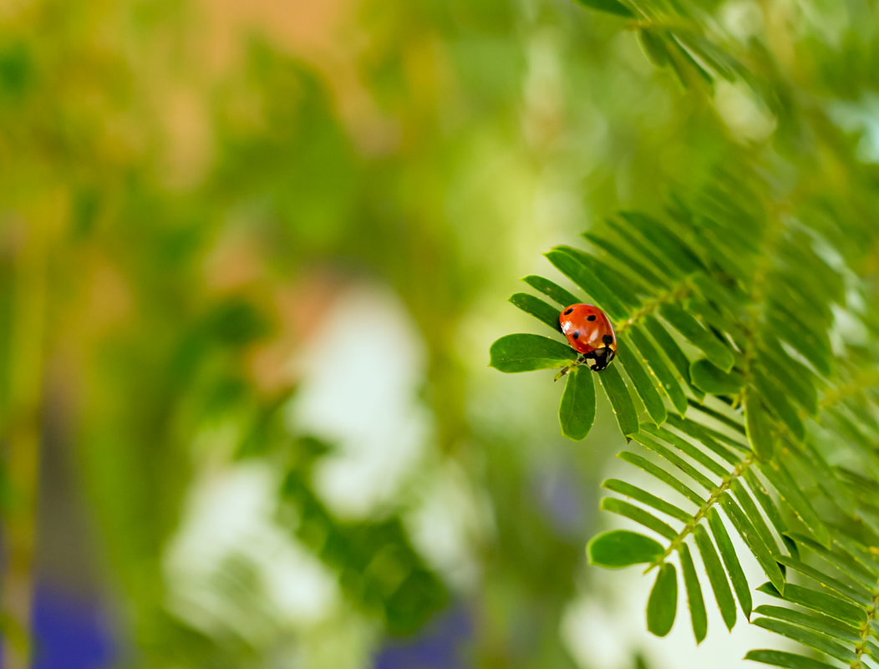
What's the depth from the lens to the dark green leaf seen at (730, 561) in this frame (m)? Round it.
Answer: Approximately 0.12 m
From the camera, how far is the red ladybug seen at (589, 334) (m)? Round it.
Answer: Approximately 0.13 m
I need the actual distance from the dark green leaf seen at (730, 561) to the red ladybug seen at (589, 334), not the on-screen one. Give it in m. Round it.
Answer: Approximately 0.03 m
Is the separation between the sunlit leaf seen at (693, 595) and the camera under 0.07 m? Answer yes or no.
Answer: No
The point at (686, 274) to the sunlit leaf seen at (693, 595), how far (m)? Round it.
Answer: Approximately 0.04 m
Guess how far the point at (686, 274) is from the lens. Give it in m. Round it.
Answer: Approximately 0.14 m
